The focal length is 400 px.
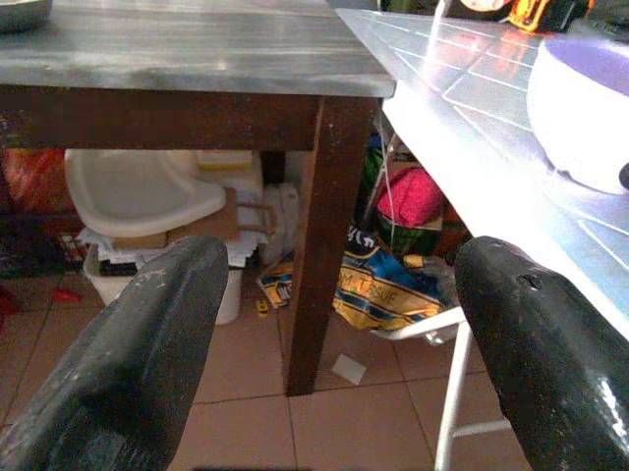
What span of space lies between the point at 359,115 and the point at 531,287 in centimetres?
35.9

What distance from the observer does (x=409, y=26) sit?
0.58 m

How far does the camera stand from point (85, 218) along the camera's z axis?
2.584 feet

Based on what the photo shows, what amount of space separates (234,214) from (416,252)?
17.60 inches

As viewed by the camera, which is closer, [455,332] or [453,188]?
[453,188]

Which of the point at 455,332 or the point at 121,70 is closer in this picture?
the point at 121,70

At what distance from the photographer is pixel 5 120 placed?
35.4 cm

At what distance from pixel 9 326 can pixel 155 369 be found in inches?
43.71

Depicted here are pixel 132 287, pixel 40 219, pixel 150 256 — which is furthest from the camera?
pixel 40 219

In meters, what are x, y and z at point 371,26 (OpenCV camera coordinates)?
(0.081, -0.296, 0.567)

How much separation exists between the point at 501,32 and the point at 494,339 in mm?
682

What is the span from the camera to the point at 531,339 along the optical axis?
6.8cm

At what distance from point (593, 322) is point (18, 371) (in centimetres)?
106.7

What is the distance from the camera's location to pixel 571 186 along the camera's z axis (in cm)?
25.9

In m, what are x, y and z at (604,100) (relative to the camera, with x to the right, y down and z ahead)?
(0.157, -0.071, 0.213)

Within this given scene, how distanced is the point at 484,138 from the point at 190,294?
0.946 ft

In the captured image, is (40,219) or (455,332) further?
(40,219)

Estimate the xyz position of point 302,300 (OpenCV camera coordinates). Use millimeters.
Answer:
(-21, 108, 624)

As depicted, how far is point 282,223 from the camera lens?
0.96 metres

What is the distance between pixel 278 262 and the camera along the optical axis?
38.65 inches

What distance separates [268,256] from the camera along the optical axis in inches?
37.79

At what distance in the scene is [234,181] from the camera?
0.94 meters

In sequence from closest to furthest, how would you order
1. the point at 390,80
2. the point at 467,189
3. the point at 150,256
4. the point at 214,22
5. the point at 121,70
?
the point at 467,189
the point at 121,70
the point at 390,80
the point at 214,22
the point at 150,256
